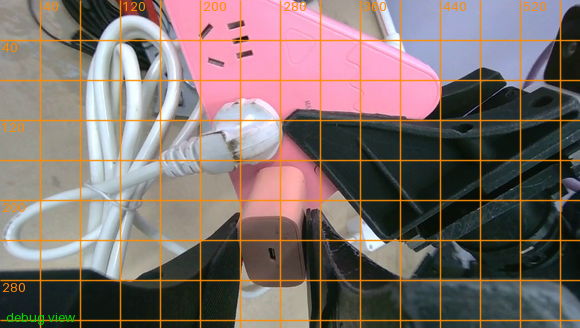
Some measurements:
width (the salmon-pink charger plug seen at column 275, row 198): 2.7 centimeters
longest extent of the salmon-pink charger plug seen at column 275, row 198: 5.7 centimeters
